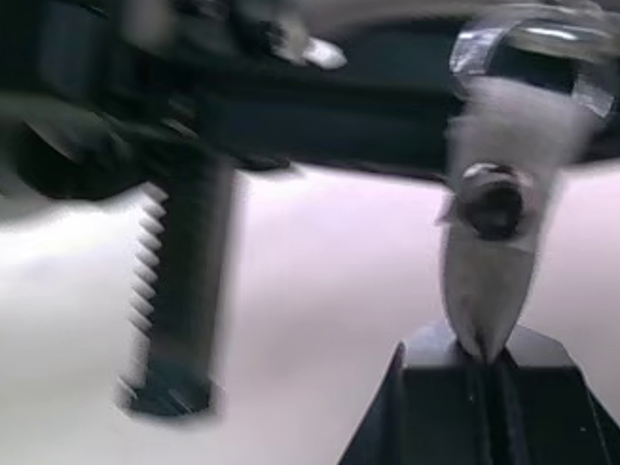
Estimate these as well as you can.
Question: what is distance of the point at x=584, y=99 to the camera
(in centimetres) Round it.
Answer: approx. 7 centimetres

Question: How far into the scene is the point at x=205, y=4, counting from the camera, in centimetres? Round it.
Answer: approx. 9 centimetres

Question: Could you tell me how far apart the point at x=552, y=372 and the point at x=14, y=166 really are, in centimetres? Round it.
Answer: approx. 8 centimetres

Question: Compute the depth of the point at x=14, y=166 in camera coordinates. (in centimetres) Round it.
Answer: approx. 11 centimetres

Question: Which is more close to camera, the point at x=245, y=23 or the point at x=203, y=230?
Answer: the point at x=245, y=23

